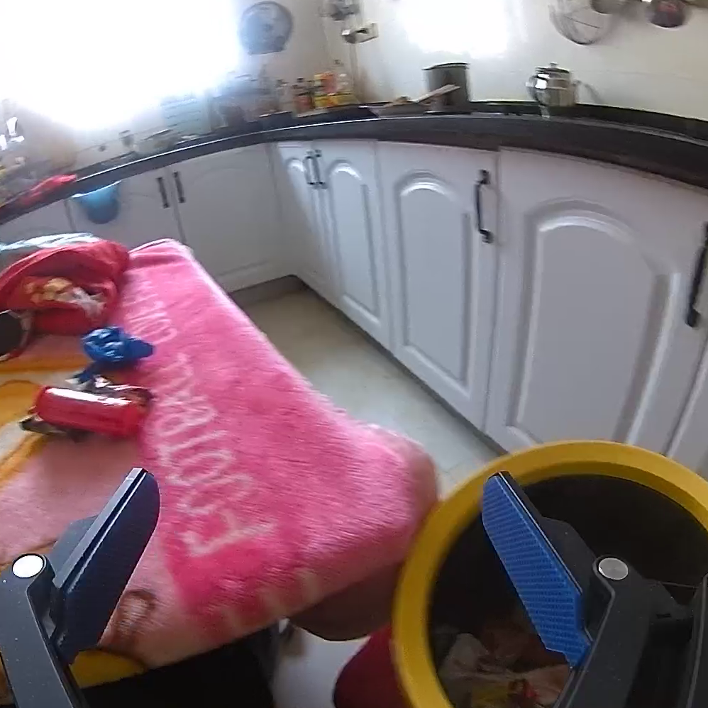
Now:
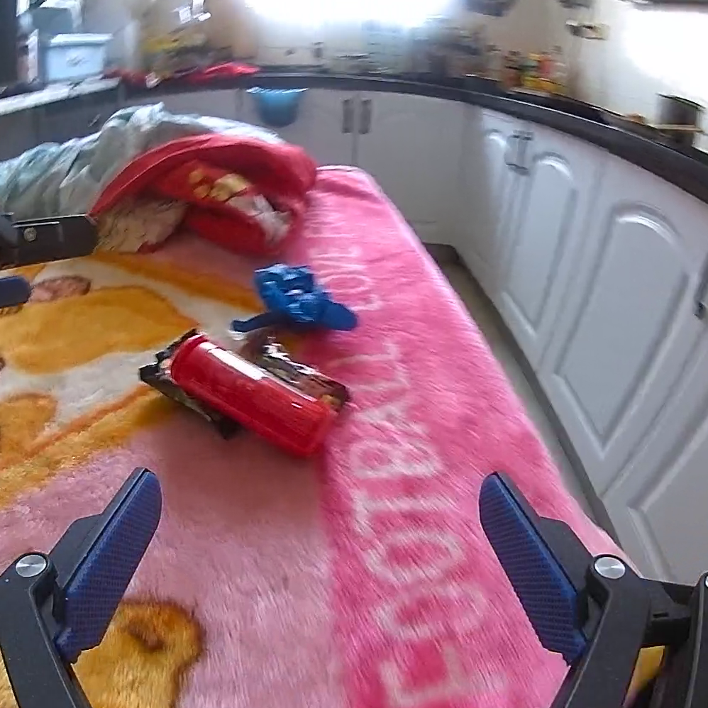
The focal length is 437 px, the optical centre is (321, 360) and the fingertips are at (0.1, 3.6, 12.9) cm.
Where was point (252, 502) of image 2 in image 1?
[99, 471]
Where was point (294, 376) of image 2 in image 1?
[113, 393]
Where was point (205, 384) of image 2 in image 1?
[55, 411]
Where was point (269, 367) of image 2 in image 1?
[98, 393]
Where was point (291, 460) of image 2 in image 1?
[120, 441]
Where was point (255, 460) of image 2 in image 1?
[99, 448]
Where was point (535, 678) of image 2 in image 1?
[297, 516]
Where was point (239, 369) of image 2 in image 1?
[76, 397]
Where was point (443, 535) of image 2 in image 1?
[218, 451]
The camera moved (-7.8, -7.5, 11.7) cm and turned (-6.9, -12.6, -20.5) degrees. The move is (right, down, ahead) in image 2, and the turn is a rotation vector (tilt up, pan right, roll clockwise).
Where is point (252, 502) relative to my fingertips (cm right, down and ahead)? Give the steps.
In image 1: (99, 471)
Lens distortion: large, but it has little effect on this depth
Corrected for the turn = (99, 471) rotated by (6.9, 12.6, 20.5) degrees = (197, 350)
Parallax in y = 350 - 502 = -152 px
Pixels from centre = 350 - 360 = -10 px
Depth = (focal length × move down - pixels from centre × move ahead) / parallax = (437 × (-7.5) - (-10) × 11.7) / (-152) = (-3277.5 - (-117)) / (-152) = -3160.5 / (-152) = 20.8 cm
Right of the camera ≈ -3.5 cm
Down from the camera ≈ 7.1 cm
Offset = (right, down, depth) - fingertips = (-3.5, 7.1, 20.8) - (0.1, 3.6, 12.9) = (-3.6, 3.5, 7.9) cm
Between the fingers? no
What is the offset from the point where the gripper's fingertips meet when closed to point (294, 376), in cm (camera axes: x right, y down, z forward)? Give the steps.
In image 1: (113, 393)
Lens distortion: large, but it has little effect on this depth
Corrected for the turn = (113, 393) rotated by (6.9, 12.6, 20.5) degrees = (229, 287)
Parallax in y = 287 - 376 = -89 px
Pixels from centre = 287 - 360 = -73 px
Depth = (focal length × move down - pixels from centre × move ahead) / parallax = (437 × (-7.5) - (-73) × 11.7) / (-89) = (-3277.5 - (-854.1)) / (-89) = -2423.4 / (-89) = 27.2 cm
Right of the camera = (x - centre x) × depth / focal length = (294 - 321) × 27.2 / 437 = -1.7 cm
Down from the camera = (y - centre y) × depth / focal length = (376 - 360) × 27.2 / 437 = 1.0 cm
Offset = (right, down, depth) - fingertips = (-1.7, 1.0, 27.2) - (0.1, 3.6, 12.9) = (-1.8, -2.6, 14.3) cm
Between the fingers? no
